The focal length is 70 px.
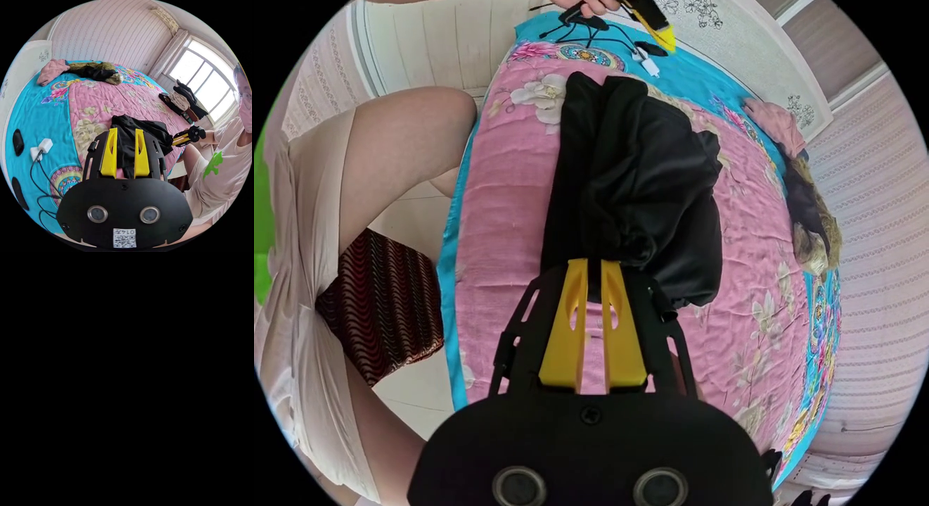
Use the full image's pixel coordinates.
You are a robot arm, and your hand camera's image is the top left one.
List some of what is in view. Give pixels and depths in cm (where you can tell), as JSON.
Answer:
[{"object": "white charger", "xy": [42, 148]}, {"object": "pink flowered quilt", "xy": [105, 99], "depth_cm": 43.6}, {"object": "pink garment", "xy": [50, 73]}, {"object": "window", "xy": [207, 86]}, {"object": "dark cable", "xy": [39, 178]}]

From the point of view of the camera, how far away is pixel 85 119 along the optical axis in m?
0.312

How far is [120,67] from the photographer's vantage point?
1.252 m

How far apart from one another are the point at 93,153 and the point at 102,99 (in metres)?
0.420

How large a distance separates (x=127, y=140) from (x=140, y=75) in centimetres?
162.7

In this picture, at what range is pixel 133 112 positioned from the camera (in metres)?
0.473

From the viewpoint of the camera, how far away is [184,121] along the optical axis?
85.2cm

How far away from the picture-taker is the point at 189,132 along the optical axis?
0.331 metres

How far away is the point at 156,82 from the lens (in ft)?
6.779

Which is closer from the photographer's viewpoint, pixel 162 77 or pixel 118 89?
pixel 118 89

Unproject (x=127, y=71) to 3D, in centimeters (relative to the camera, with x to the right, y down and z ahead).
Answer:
(0.7, -108.7, 116.9)

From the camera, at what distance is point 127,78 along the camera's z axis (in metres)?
0.882

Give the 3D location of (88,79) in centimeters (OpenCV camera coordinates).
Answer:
(-34.6, -44.3, 52.9)

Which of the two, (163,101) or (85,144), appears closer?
(85,144)

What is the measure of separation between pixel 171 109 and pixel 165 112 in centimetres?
25.6

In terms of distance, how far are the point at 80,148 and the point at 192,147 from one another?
89.4 cm

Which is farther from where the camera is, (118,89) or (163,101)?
(163,101)

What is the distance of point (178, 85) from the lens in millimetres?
712
